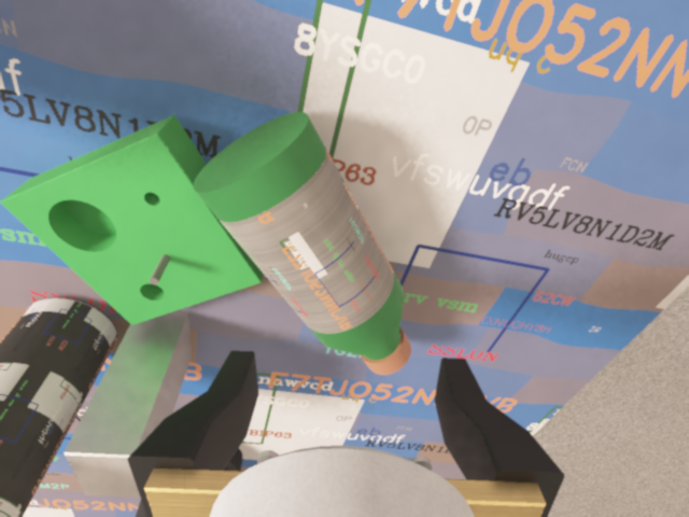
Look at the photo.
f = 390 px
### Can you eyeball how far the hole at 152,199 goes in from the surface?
0.8 centimeters

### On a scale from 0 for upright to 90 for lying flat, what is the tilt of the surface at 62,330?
0 degrees

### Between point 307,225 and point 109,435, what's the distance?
14.0 centimeters

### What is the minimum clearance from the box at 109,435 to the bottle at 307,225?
8.0 centimeters

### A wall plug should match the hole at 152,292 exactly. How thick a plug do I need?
1.2 centimeters

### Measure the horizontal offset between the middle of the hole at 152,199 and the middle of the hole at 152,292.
5.9 centimeters

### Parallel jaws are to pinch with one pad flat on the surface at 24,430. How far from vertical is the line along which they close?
90 degrees

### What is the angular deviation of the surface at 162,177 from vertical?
90 degrees

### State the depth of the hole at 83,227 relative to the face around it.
1.5 centimeters

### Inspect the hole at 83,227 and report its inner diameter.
2.9 centimeters

